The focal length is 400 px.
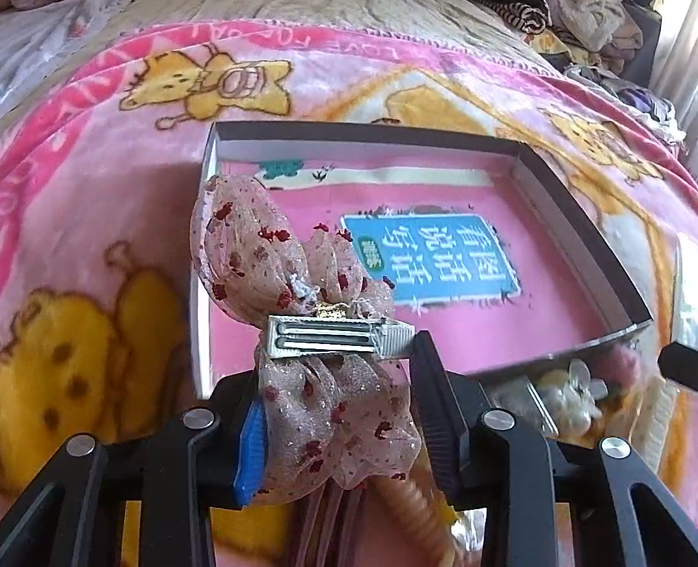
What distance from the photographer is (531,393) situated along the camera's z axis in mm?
200

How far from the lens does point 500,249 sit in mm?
302

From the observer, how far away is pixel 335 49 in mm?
541

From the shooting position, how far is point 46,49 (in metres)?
0.459

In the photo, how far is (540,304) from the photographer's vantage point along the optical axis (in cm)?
27.5

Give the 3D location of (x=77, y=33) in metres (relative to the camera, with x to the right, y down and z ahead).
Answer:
(-0.534, -0.473, 0.531)

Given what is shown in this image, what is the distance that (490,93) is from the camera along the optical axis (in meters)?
0.533

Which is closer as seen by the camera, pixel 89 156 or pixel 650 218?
pixel 89 156

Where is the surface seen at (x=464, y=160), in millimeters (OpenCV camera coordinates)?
(112, -117, 364)

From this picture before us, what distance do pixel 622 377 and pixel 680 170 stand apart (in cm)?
55.0

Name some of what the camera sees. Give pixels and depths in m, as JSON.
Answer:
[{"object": "shallow box", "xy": [575, 218], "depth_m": 0.310}, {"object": "blanket", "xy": [41, 198], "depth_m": 0.249}]

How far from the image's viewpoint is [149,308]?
21.6 cm

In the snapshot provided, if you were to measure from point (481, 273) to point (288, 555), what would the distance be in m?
0.222

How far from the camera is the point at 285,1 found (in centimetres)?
79.7

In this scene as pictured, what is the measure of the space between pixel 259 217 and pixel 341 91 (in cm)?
38.9

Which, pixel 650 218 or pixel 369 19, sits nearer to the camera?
pixel 650 218

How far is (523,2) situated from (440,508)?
67.60 inches

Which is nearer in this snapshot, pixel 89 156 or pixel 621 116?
pixel 89 156
